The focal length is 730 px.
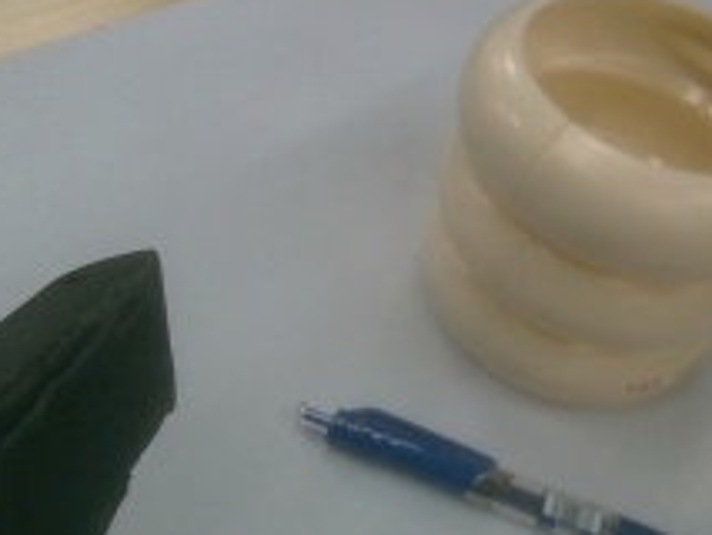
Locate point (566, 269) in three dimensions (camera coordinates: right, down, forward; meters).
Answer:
(0.055, 0.000, 0.186)

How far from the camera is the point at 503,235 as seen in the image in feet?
0.636

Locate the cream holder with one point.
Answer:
(630,192)

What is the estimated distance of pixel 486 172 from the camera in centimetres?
18.6

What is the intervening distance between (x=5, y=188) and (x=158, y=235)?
0.058 metres

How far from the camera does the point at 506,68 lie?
0.180m

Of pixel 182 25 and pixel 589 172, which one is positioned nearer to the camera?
pixel 589 172

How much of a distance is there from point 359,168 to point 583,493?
0.146 m

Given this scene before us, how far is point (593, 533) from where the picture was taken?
19.9 cm

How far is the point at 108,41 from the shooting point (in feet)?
1.052

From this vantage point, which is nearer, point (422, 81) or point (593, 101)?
point (593, 101)

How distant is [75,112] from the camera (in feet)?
0.959

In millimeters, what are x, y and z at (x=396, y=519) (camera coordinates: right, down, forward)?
(12, 71, 206)

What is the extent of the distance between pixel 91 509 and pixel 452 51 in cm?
30.6

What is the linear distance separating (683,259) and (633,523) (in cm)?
8.2

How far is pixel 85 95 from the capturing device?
29.9 cm

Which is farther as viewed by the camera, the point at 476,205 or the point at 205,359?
the point at 205,359

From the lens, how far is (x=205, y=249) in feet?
0.846
